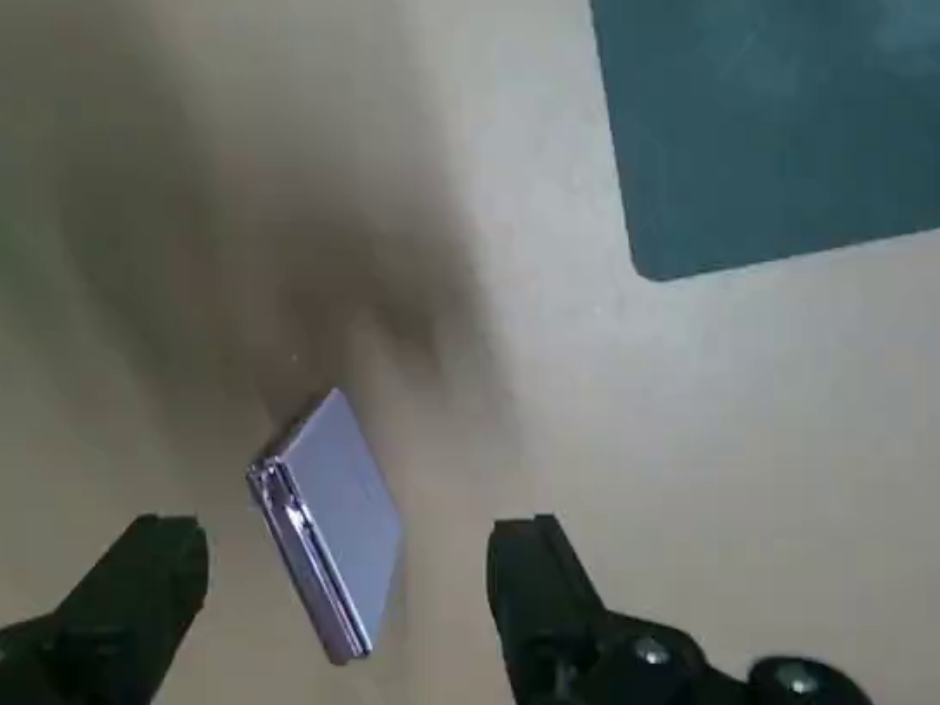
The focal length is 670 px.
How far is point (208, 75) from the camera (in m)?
0.27
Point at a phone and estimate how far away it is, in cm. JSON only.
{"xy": [345, 491], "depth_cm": 24.8}
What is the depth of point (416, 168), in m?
0.27
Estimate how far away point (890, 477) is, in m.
0.27
